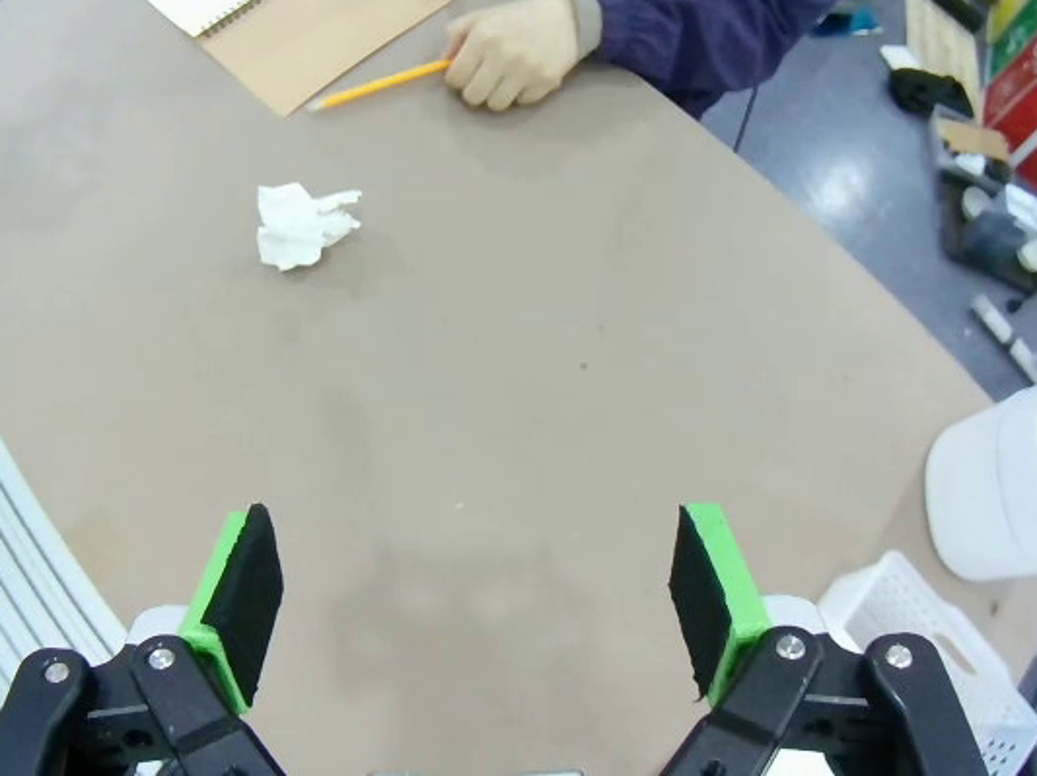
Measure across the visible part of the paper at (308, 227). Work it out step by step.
Physical size ≈ 7.3 cm
Opposite edges: (259, 227), (357, 227)
Size in the image = 357 - 259 = 98 px
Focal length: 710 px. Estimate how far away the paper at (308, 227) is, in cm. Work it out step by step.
Depth = focal length × physical size / size in the image = 710 × 7.3 / 98 = 52.9 cm
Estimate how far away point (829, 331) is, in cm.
51.2
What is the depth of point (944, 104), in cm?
173.8
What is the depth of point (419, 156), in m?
0.549
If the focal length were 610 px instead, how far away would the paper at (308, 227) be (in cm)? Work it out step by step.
Depth = focal length × physical size / size in the image = 610 × 7.3 / 98 = 45.4 cm
